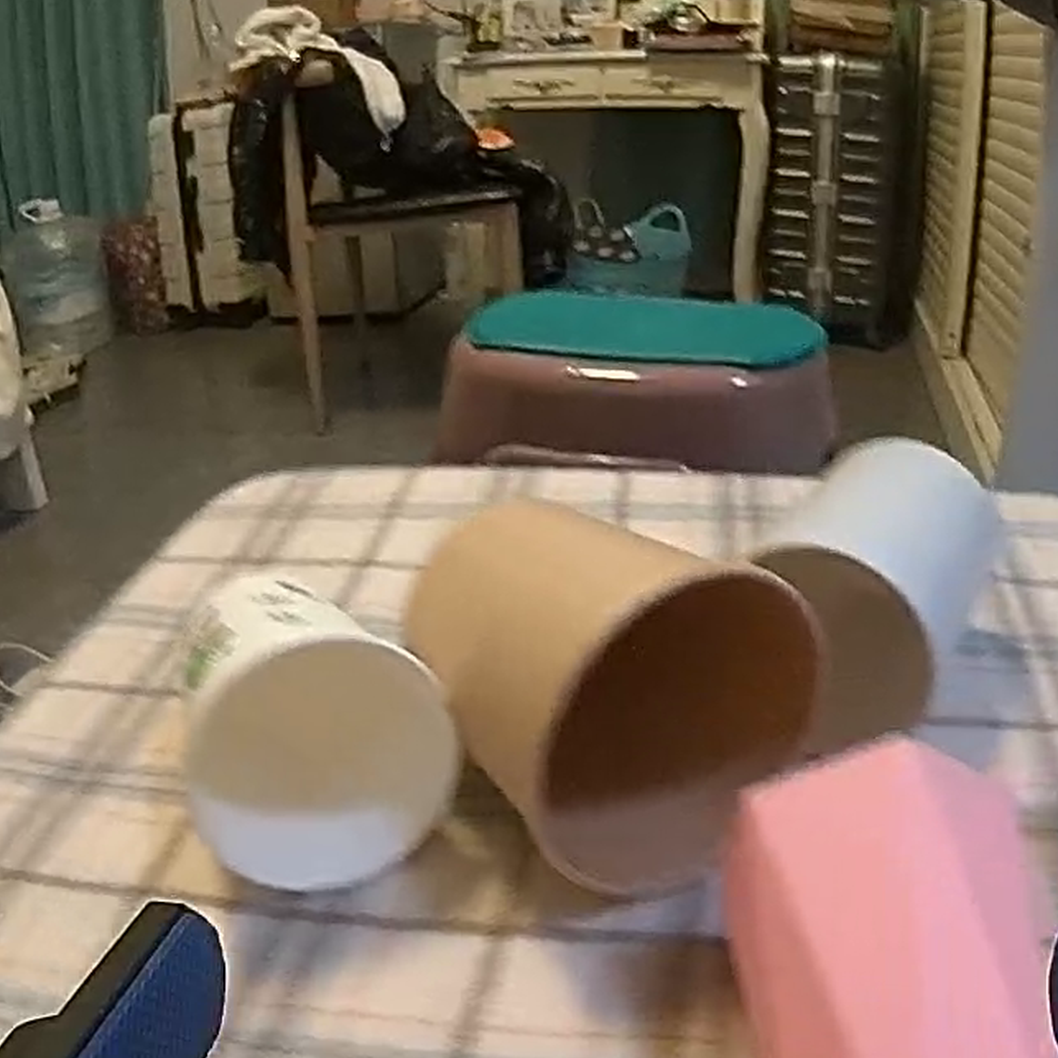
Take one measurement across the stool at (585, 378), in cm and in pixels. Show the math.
Physical span ≈ 32.1 cm
Opposite edges: (447, 375), (830, 386)
Apparent span = √((830 − 447)² + (386 − 375)²) = 383 px
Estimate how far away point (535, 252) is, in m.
1.773
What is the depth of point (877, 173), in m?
2.124
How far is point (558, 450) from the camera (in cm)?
80.1
